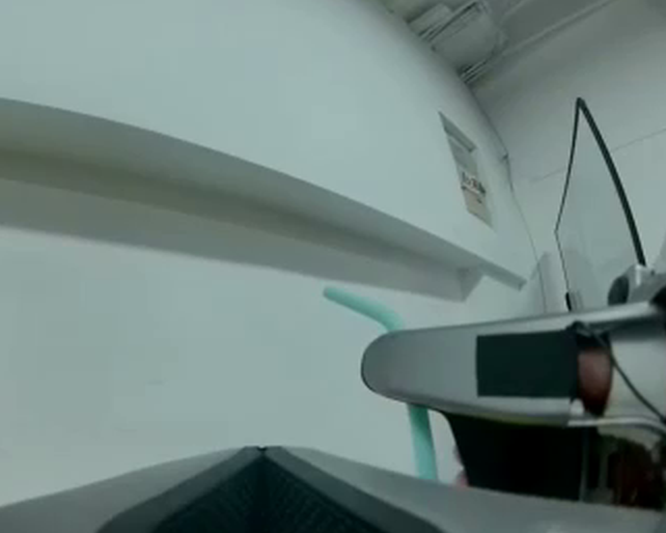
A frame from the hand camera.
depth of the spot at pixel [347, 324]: 86.3 centimetres
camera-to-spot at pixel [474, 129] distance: 188.7 centimetres
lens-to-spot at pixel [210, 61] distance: 58.2 centimetres
